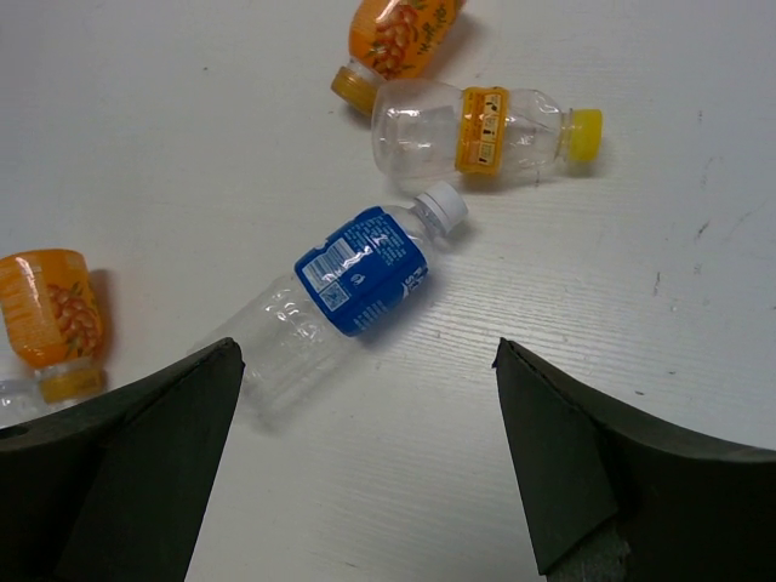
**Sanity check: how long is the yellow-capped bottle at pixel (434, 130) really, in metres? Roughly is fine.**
0.14 metres.

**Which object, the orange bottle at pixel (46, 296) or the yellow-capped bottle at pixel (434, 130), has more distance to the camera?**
The orange bottle.

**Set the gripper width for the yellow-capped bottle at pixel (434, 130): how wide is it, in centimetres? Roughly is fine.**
5 centimetres.

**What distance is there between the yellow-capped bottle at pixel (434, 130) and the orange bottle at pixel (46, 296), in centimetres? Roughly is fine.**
32 centimetres.

